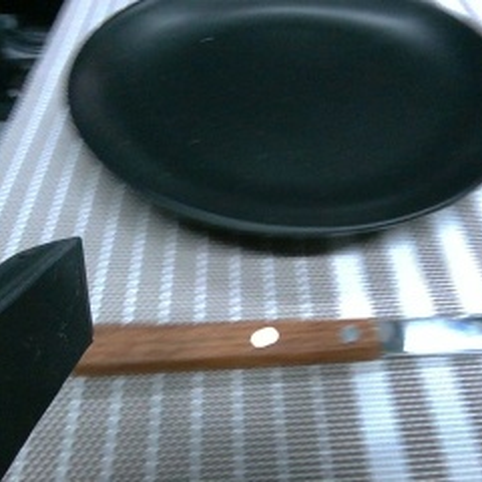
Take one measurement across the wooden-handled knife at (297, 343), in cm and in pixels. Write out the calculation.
Physical size ~ 1.4 cm
Opposite edges: (297, 321), (298, 365)
Size in the image = sqrt((298 - 297)**2 + (365 - 321)**2) = 44 px
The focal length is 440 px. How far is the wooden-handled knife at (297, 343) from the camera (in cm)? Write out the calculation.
Depth = focal length * physical size / size in the image = 440 * 1.4 / 44 = 14.0 cm
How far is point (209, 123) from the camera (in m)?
0.212
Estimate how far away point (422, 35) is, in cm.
24.7
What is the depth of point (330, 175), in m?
0.191
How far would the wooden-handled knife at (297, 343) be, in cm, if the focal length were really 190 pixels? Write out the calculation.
Depth = focal length * physical size / size in the image = 190 * 1.4 / 44 = 6.0 cm
